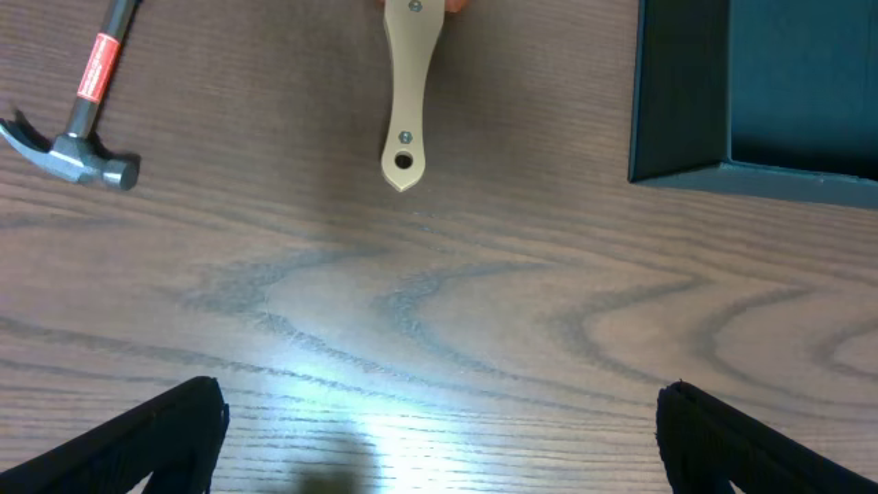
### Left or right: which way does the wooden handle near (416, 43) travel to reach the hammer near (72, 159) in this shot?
Left.

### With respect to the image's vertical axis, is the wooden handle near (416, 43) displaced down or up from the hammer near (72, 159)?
Up.

